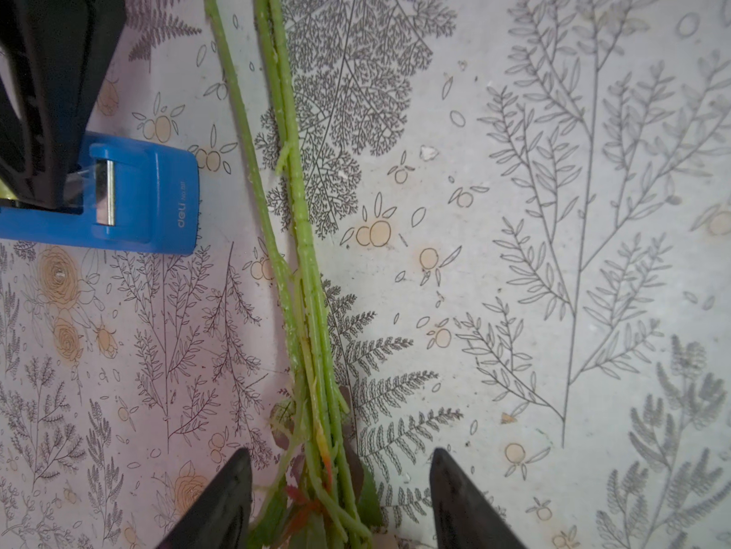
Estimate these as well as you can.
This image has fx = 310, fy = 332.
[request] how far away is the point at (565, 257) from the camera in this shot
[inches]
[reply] Around 4.9 in
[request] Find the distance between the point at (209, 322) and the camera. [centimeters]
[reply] Around 16.5 cm
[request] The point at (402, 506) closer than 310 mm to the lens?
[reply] Yes
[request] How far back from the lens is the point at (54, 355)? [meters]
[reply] Around 0.201 m
